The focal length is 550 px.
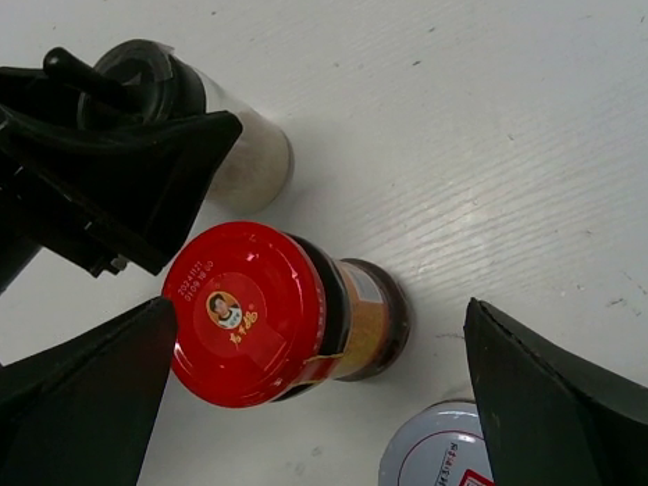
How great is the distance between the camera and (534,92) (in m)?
0.294

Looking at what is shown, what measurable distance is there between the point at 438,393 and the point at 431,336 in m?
0.031

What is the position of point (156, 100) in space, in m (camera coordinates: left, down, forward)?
(0.076, -0.065, 0.252)

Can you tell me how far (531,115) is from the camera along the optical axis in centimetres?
29.2

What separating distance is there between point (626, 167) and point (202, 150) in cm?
21.1

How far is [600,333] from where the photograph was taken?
26.3 centimetres

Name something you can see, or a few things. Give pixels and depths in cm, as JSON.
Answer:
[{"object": "red-capped jar", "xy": [245, 314], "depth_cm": 19.0}]

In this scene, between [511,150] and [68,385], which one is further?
[511,150]

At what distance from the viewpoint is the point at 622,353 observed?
0.258 meters

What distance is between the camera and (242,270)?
0.193 m

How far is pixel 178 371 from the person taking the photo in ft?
0.649

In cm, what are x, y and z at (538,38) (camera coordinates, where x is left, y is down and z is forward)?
(-11.9, -11.3, 29.7)

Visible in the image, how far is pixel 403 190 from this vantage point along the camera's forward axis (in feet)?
1.031

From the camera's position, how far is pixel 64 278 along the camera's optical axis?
0.407 meters

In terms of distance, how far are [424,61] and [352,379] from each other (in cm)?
18.9

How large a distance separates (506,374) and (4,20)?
532 millimetres

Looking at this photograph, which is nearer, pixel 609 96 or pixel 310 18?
pixel 609 96

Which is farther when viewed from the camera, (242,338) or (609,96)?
(609,96)
